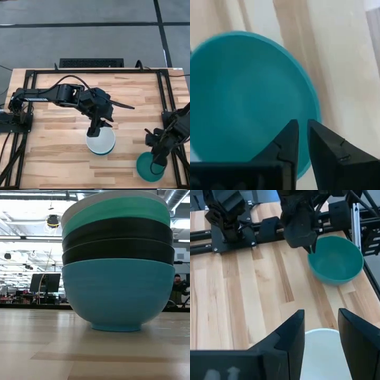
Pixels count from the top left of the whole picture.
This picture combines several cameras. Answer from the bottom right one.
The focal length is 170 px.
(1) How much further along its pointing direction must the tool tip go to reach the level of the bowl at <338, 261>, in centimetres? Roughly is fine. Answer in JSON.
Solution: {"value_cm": 41}
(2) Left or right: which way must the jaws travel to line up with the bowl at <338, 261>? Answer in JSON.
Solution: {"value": "right"}
